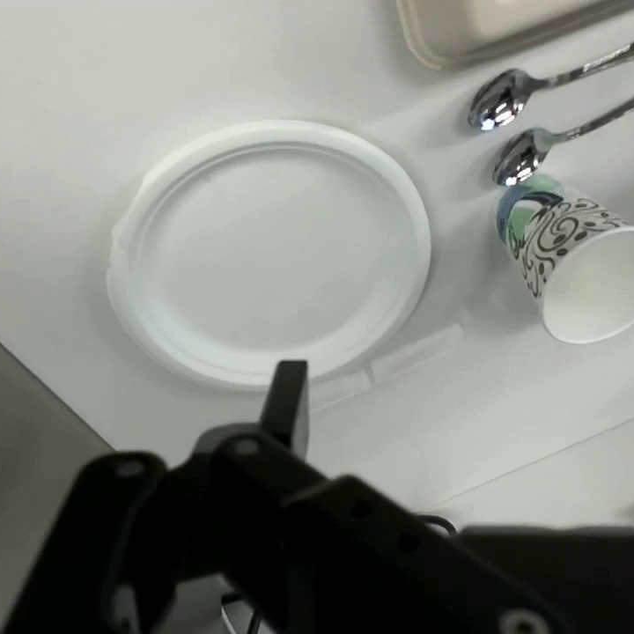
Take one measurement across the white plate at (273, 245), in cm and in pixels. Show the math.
Real size: about 23.0 cm
Edge pixels: (107, 286), (427, 220)
Size in pixels = sqrt((427 - 107)^2 + (286 - 220)^2) = 327 px
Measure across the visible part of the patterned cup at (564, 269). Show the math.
Real size: about 8.0 cm
Edge pixels: (541, 313), (601, 205)
Size in pixels = sqrt((601 - 541)^2 + (313 - 205)^2) = 124 px
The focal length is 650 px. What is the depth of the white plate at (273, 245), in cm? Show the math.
Depth = focal length * real size / size in pixels = 650 * 23.0 / 327 = 45.7 cm
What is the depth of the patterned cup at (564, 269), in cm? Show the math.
Depth = focal length * real size / size in pixels = 650 * 8.0 / 124 = 41.9 cm
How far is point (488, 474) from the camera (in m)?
0.705
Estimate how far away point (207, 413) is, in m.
0.549
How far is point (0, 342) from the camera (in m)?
0.456
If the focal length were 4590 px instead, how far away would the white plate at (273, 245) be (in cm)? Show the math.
Depth = focal length * real size / size in pixels = 4590 * 23.0 / 327 = 322.8 cm
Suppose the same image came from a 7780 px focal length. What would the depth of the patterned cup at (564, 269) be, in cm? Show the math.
Depth = focal length * real size / size in pixels = 7780 * 8.0 / 124 = 501.9 cm
